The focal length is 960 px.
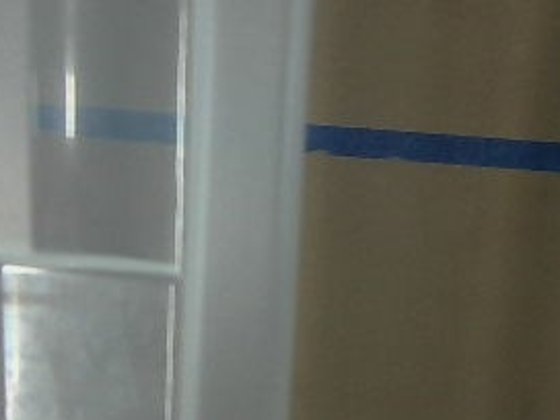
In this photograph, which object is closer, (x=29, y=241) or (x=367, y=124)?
(x=367, y=124)

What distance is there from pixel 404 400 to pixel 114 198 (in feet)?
0.402

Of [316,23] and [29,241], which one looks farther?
[29,241]

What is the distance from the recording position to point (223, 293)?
33.5 centimetres

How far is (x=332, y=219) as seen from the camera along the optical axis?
322mm

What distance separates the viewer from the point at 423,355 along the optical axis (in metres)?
0.333

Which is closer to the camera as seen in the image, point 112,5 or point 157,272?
point 112,5

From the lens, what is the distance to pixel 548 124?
30.2 cm

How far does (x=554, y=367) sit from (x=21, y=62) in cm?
20.6

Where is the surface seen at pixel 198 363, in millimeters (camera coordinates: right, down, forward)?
(-28, 54, 344)

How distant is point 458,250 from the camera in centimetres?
31.9

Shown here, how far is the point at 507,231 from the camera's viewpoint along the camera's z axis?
315mm

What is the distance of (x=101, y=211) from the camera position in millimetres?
331

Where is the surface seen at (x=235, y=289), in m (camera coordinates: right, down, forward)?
(-0.015, 0.027, 0.333)

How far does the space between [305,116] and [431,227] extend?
56 mm

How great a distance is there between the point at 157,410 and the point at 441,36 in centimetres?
16.6

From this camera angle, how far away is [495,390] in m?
0.333

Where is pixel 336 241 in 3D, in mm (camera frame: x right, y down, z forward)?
(19, 11, 324)

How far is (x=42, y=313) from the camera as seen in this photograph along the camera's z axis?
0.345 m

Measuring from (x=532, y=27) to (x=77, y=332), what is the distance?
0.187 metres
